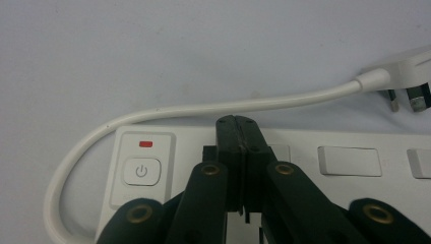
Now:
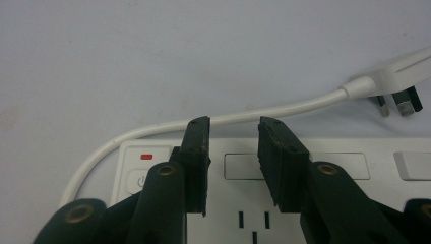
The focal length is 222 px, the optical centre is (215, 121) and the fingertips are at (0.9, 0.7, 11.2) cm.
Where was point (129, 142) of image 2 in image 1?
[126, 128]
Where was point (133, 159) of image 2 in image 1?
[131, 146]
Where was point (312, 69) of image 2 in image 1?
[322, 58]
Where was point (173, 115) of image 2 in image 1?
[173, 100]
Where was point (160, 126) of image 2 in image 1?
[159, 111]
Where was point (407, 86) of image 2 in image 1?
[424, 82]
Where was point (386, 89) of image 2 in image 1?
[402, 83]
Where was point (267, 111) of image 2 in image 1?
[274, 100]
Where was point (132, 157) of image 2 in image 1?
[129, 143]
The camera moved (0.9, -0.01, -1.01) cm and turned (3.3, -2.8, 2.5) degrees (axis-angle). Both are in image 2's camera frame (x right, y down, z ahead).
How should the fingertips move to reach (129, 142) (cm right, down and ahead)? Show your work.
Match in image 1: (126, 128)
Lens distortion: small
Corrected for the turn = (126, 128) rotated by (-3.3, 2.8, -2.5) degrees = (139, 144)
Shift in x = 139 - 129 = 10 px
Pixels from centre = 139 - 215 = -76 px
Depth = (focal length * move right - pixels from centre * move ahead) / shift = (222 * 0.9 - (-76) * (-1.01)) / 10 = (199.8 - 76.76) / 10 = 123.04 / 10 = 12.3 cm
Right of the camera = (x - centre x) * depth / focal length = (129 - 215) * 12.3 / 222 = -4.8 cm
Down from the camera = (y - centre y) * depth / focal length = (142 - 121) * 12.3 / 222 = 1.2 cm
Offset = (right, down, depth) - fingertips = (-4.8, 1.2, 12.3) - (0.9, 0.7, 11.2) = (-5.7, 0.5, 1.1) cm
Between the fingers? no
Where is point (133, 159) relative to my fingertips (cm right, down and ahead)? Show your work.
Match in image 1: (131, 146)
Lens distortion: small
Corrected for the turn = (131, 146) rotated by (-3.3, 2.8, -2.5) degrees = (144, 162)
Shift in x = 144 - 133 = 11 px
Pixels from centre = 144 - 215 = -71 px
Depth = (focal length * move right - pixels from centre * move ahead) / shift = (222 * 0.9 - (-71) * (-1.01)) / 11 = (199.8 - 71.71) / 11 = 128.09 / 11 = 11.6 cm
Right of the camera = (x - centre x) * depth / focal length = (133 - 215) * 11.6 / 222 = -4.3 cm
Down from the camera = (y - centre y) * depth / focal length = (159 - 121) * 11.6 / 222 = 2.0 cm
Offset = (right, down, depth) - fingertips = (-4.3, 2.0, 11.6) - (0.9, 0.7, 11.2) = (-5.2, 1.3, 0.4) cm
Between the fingers? no
